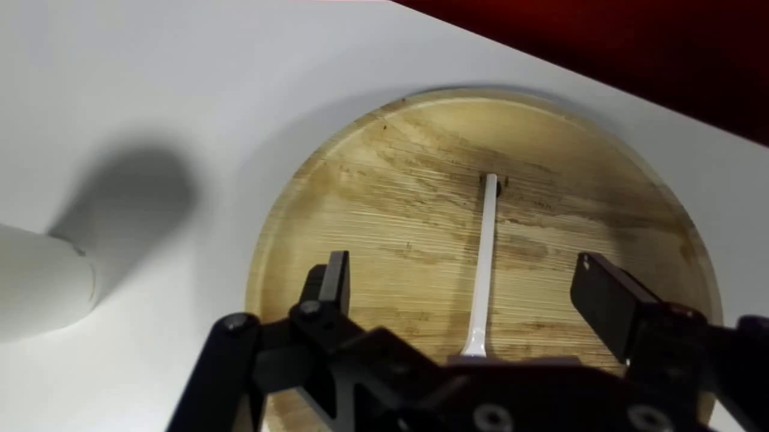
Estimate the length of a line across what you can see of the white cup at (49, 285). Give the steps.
Real size ~ 5.3 cm
Edges: (49, 236), (49, 331)
Apparent size = 331 - 236 = 95 px
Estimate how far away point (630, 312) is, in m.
0.120
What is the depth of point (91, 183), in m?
0.269
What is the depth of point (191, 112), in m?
0.277
